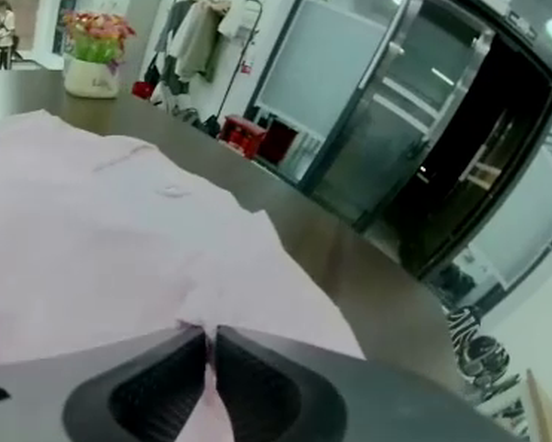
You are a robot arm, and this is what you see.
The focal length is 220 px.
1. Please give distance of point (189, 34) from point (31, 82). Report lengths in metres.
That's roughly 1.710 m.
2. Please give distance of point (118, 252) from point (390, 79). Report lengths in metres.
That's roughly 2.431 m.
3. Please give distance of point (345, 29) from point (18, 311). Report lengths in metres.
That's roughly 2.680 m.
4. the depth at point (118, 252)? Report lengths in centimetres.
The depth is 13.8 cm.
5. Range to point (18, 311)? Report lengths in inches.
Estimated at 2.7 in.
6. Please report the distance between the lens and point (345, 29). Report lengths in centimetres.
It's 179.9 cm away.
